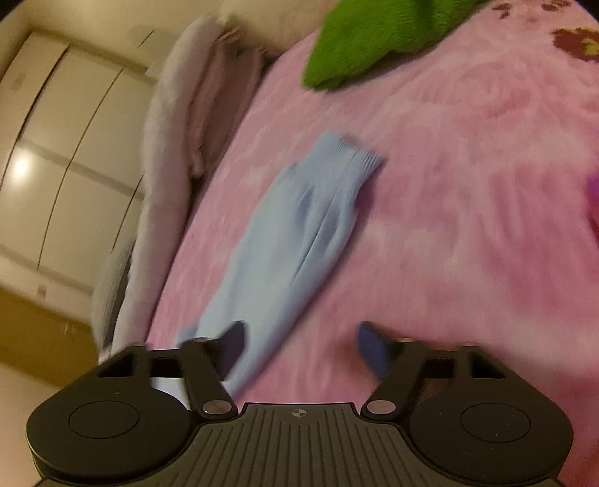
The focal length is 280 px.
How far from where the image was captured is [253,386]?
23.3 cm

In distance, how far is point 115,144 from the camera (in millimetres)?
1599

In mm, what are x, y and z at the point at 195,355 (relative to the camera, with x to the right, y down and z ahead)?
(-33, 30, 82)

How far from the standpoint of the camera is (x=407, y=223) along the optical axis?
0.155 metres

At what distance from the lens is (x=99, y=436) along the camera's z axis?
0.038m

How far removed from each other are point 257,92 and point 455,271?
2.355 ft

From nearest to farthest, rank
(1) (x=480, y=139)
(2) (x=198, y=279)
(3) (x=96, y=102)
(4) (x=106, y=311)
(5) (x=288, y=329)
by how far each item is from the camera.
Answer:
(1) (x=480, y=139) < (5) (x=288, y=329) < (2) (x=198, y=279) < (4) (x=106, y=311) < (3) (x=96, y=102)

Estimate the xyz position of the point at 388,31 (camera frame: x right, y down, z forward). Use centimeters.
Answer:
(8.0, -20.5, 17.7)

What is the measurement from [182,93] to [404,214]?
68.5 centimetres

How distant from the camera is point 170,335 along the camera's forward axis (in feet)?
1.782

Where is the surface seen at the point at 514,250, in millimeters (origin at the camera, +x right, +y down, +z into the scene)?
(95, -5, 97)

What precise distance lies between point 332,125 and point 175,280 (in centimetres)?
52.2

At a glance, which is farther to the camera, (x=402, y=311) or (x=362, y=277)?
(x=362, y=277)

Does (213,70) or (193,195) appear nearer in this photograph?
(213,70)

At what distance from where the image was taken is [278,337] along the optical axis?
0.216 metres

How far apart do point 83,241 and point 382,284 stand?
228.0 centimetres

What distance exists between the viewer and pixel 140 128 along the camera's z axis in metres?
1.666

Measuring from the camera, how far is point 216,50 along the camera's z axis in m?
0.589

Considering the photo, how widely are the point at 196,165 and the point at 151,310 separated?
430mm

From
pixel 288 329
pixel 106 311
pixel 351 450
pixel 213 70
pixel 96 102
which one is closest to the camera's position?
pixel 351 450

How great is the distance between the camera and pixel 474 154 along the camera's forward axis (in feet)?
0.416

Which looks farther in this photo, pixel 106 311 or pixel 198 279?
pixel 106 311

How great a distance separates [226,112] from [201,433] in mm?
790
